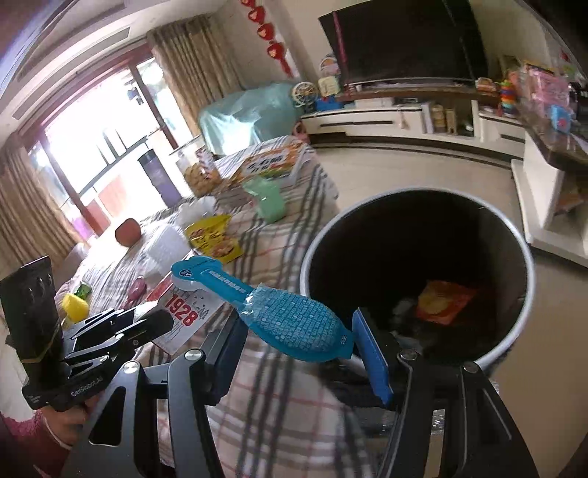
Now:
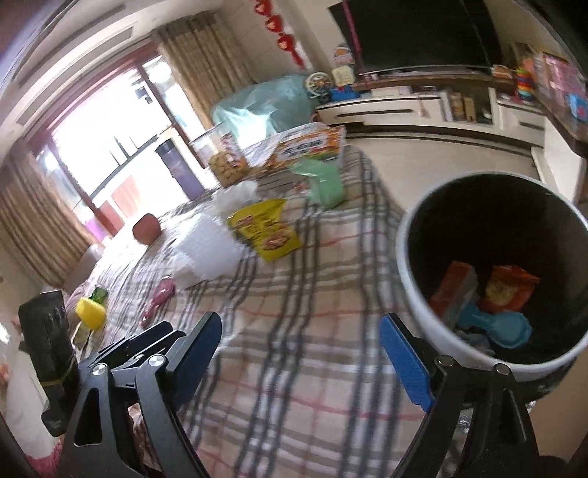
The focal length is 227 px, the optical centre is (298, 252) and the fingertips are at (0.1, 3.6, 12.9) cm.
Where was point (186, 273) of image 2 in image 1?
[154, 274]
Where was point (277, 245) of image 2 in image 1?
[223, 253]
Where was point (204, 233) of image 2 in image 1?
[167, 241]
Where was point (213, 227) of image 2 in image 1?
[175, 236]
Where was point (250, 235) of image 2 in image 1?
[198, 245]
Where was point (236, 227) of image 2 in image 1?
[190, 237]
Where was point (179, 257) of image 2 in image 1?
[150, 261]
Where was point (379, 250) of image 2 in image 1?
[294, 261]
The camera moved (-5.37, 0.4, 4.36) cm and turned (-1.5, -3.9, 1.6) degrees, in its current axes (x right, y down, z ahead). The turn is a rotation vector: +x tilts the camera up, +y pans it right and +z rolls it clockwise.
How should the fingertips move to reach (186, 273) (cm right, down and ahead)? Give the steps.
Same point in image 1: (154, 274)
Lens distortion: too large to triangulate
Estimated depth ≈ 27.2 cm
Right of the camera ≈ -14.7 cm
Down from the camera ≈ 2.8 cm
Offset = (right, down, depth) - fingertips = (-14.7, 2.8, 27.2) - (0.1, 3.6, 12.9) = (-14.8, -0.8, 14.3) cm
Is that point where the fingertips would close? no
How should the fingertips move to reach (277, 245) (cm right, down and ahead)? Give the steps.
Same point in image 1: (223, 253)
Lens distortion: too large to triangulate
Estimated depth ≈ 23.2 cm
Right of the camera = (x - centre x) × depth / focal length = (277 - 298) × 23.2 / 227 = -2.1 cm
Down from the camera = (y - centre y) × depth / focal length = (245 - 252) × 23.2 / 227 = -0.7 cm
Offset = (right, down, depth) - fingertips = (-2.1, -0.7, 23.2) - (0.1, 3.6, 12.9) = (-2.2, -4.3, 10.3) cm
Is that point where the fingertips would close? no
